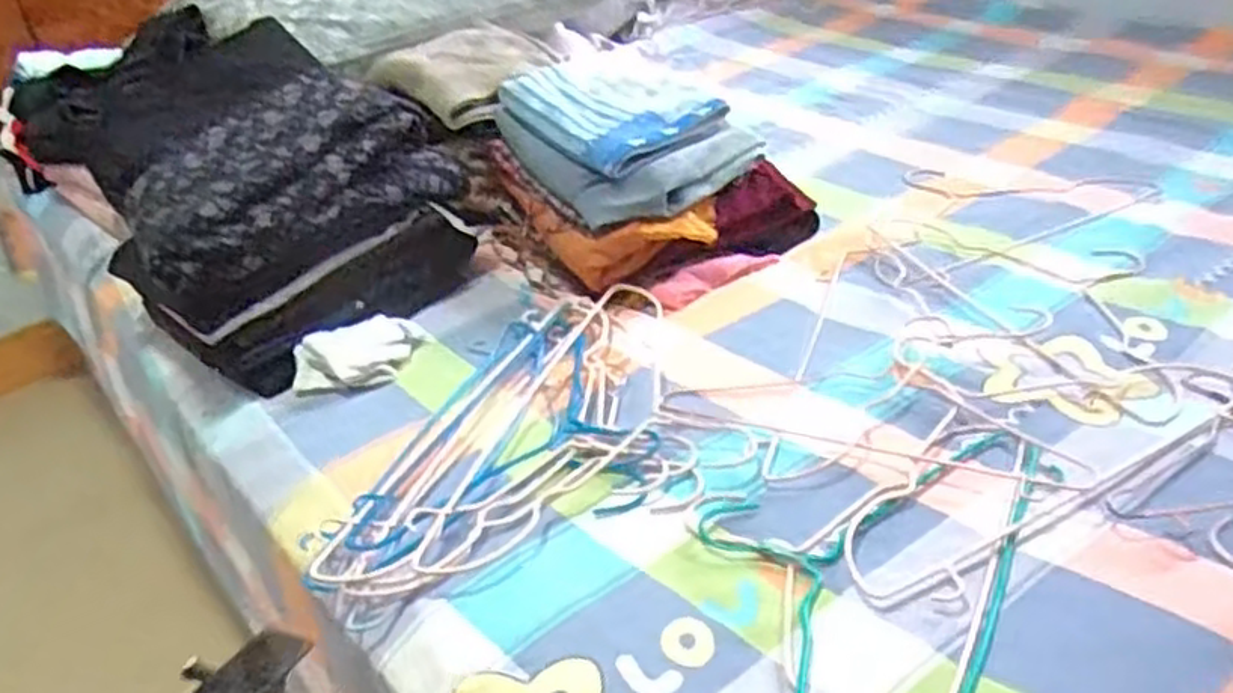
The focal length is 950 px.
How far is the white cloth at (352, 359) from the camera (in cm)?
106.8
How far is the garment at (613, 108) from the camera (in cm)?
121.8
